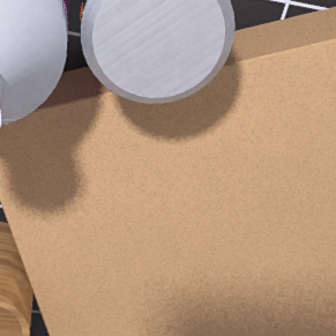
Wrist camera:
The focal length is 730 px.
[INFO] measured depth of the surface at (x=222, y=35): 0.249 m.
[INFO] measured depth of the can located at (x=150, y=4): 0.241 m.
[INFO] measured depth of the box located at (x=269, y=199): 0.393 m.
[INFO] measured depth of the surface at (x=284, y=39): 0.365 m.
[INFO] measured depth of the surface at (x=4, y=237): 0.420 m.
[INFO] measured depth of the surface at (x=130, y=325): 0.426 m.
